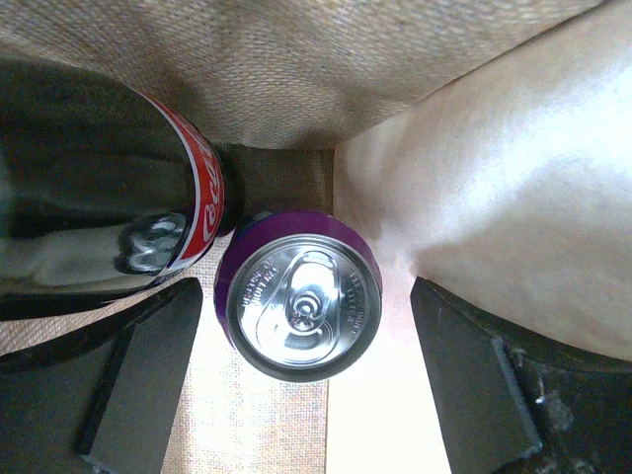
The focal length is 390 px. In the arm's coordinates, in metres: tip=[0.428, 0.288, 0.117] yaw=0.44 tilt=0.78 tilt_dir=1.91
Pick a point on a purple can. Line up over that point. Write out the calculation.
Purple can: pixel (299, 280)
Going straight down, the gripper lands at: (305, 287)
Gap right in the image ≈ -0.004 m
Gap up in the image ≈ 0.006 m
Image right, in the arm's axes = (cos(yaw), sin(yaw)) = (cos(0.44), sin(0.44)) = (0.905, 0.426)
Image up, in the arm's axes = (-sin(yaw), cos(yaw)) = (-0.426, 0.905)
Move = gap right × image right + gap up × image up = -0.004 × (0.905, 0.426) + 0.006 × (-0.426, 0.905) = (-0.006, 0.004) m
Goal = tip + move = (0.428, 0.288) + (-0.006, 0.004) = (0.422, 0.292) m
Length of the move = √((-0.006)² + 0.004²) = 0.007 m
Already lined up (within 0.02 m)? 0.007 < 0.02, so yes
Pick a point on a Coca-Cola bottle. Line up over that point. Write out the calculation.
Coca-Cola bottle: pixel (117, 195)
Going straight down, the gripper lands at: (305, 287)
Gap right in the image ≈ -0.044 m
Gap up in the image ≈ 0.034 m
Image right, in the arm's axes = (cos(yaw), sin(yaw)) = (cos(0.44), sin(0.44)) = (0.905, 0.426)
Image up, in the arm's axes = (-sin(yaw), cos(yaw)) = (-0.426, 0.905)
Move = gap right × image right + gap up × image up = -0.044 × (0.905, 0.426) + 0.034 × (-0.426, 0.905) = (-0.054, 0.012) m
Goal = tip + move = (0.428, 0.288) + (-0.054, 0.012) = (0.374, 0.300) m
Length of the move = √((-0.054)² + 0.012²) = 0.055 m
Already lined up (within 0.02 m)? 0.055 ≥ 0.02, so no
